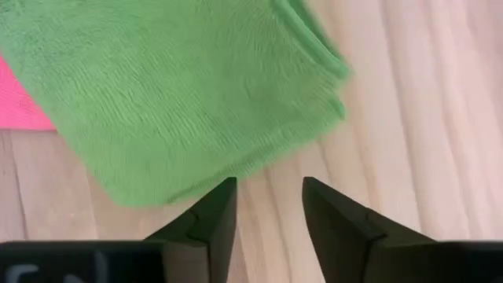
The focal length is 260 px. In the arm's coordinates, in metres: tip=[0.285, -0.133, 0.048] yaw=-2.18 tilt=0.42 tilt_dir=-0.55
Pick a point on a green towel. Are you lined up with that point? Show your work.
Green towel: at (182, 86)
Spot straight below the gripper: (267, 177)
Error right in the picture: about -0.052 m
Error up in the picture: about 0.055 m
Picture right, in the arm's axes = (cos(yaw), sin(yaw)) = (cos(-2.18), sin(-2.18)) = (-0.572, -0.820)
Picture up, in the arm's axes = (-sin(yaw), cos(yaw)) = (0.820, -0.572)
Move = error right * picture right + error up * picture up = -0.052 * (-0.572, -0.820) + 0.055 * (0.820, -0.572) = (0.075, 0.011) m
New position = tip + move = (0.285, -0.133) + (0.075, 0.011) = (0.360, -0.122) m
Length of the move = sqrt(0.075^2 + 0.011^2) = 0.076 m
Lined up (within 0.02 m)? 0.076 >= 0.02, so no
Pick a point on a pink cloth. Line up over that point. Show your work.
Pink cloth: at (23, 116)
Spot straight below the gripper: (267, 177)
Error right in the picture: about -0.151 m
Error up in the picture: about 0.037 m
Picture right, in the arm's axes = (cos(yaw), sin(yaw)) = (cos(-2.18), sin(-2.18)) = (-0.572, -0.820)
Picture up, in the arm's axes = (-sin(yaw), cos(yaw)) = (0.820, -0.572)
Move = error right * picture right + error up * picture up = -0.151 * (-0.572, -0.820) + 0.037 * (0.820, -0.572) = (0.117, 0.103) m
New position = tip + move = (0.285, -0.133) + (0.117, 0.103) = (0.402, -0.030) m
Length of the move = sqrt(0.117^2 + 0.103^2) = 0.156 m
Already lined up (within 0.02 m)? 0.156 >= 0.02, so no
